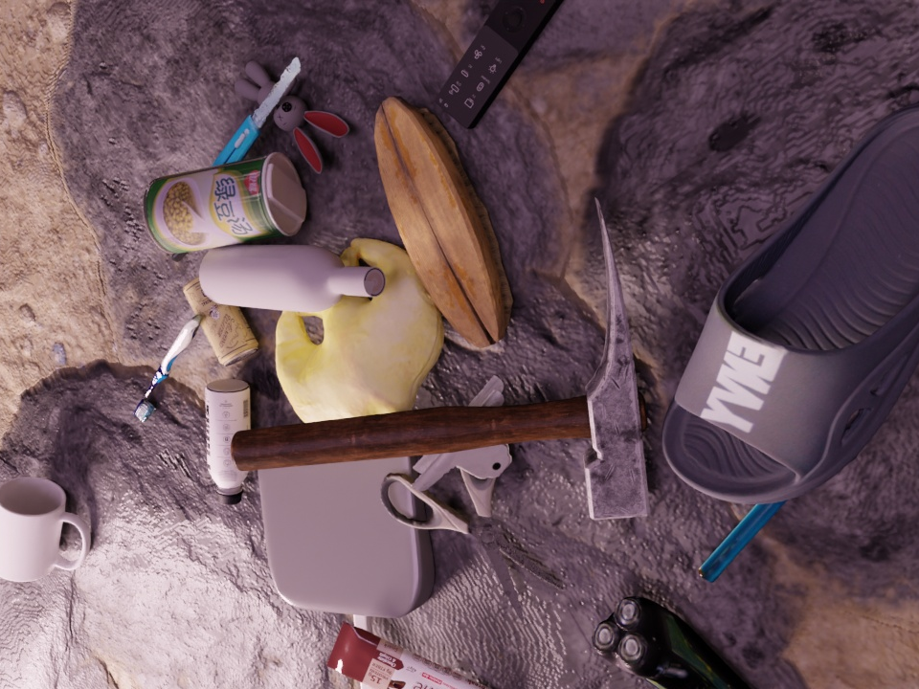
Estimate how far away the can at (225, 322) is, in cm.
78.8
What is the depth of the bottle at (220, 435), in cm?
81.4
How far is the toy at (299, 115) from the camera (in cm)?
70.8
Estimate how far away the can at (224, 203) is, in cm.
72.7
